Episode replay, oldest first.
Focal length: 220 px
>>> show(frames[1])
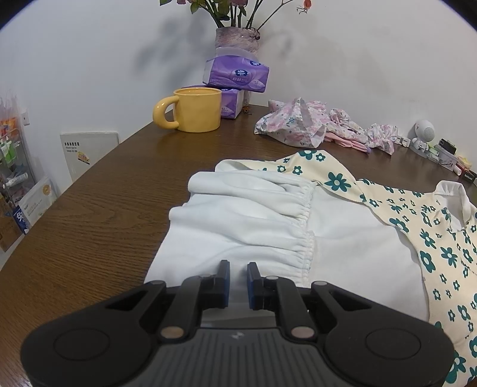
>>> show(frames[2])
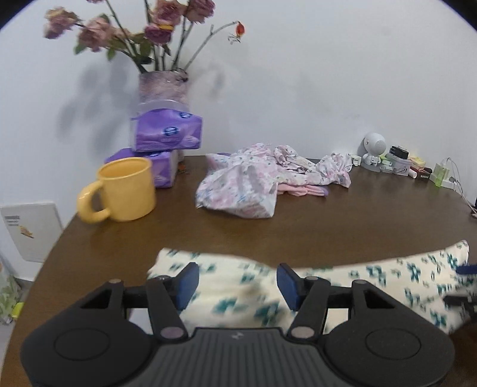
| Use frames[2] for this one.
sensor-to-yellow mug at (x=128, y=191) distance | 0.304 m |
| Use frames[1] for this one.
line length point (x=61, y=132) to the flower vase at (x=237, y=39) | 0.962 m |
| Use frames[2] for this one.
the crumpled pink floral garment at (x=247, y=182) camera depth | 0.305 m |
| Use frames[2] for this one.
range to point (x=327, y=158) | 0.511 m |
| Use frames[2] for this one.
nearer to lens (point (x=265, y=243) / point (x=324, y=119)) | point (x=265, y=243) |
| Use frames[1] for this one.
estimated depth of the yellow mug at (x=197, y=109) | 0.370 m |
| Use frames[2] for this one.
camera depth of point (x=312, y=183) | 0.454 m |
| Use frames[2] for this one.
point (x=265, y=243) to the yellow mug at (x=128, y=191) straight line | 0.218 m |
